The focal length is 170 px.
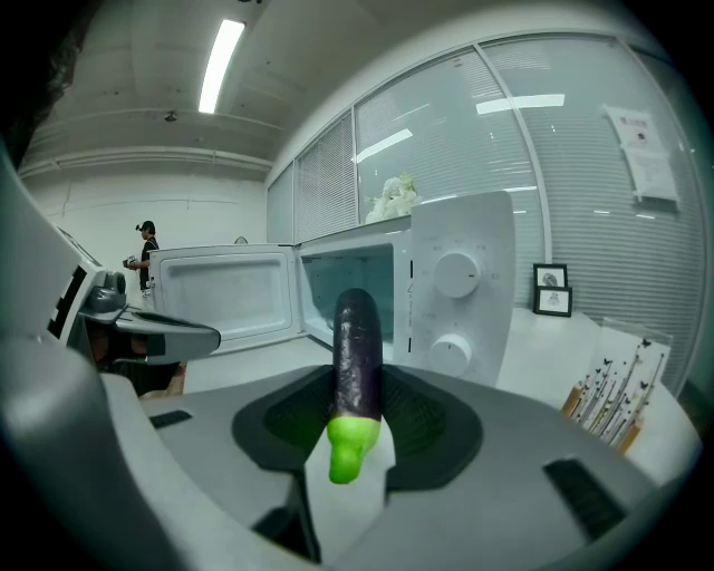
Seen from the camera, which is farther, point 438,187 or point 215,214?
point 215,214

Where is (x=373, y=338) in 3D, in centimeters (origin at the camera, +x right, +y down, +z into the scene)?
(1.1, 3.8, 11.4)

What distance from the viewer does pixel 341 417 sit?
8.5 cm

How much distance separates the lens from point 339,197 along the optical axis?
131.5 centimetres

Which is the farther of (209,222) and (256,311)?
(209,222)

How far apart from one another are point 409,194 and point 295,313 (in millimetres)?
382

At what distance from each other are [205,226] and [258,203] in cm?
96.7

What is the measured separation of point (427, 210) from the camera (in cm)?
14.9

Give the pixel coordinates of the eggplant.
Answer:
[358,358]

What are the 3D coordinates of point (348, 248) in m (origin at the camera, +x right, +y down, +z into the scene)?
(-0.015, -0.062, 0.289)

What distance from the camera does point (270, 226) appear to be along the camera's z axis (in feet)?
8.279

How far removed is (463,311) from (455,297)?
0.79 inches

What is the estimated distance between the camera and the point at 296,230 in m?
1.887

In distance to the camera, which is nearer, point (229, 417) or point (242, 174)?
point (229, 417)

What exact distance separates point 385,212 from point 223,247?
0.356 metres

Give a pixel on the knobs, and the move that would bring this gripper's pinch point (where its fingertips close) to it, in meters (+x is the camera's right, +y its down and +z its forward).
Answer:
(457,274), offset (0.089, -0.060, 0.019)

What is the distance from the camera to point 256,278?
14.58 inches

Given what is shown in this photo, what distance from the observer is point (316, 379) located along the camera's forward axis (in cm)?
8.0

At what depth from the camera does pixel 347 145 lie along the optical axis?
1193 mm
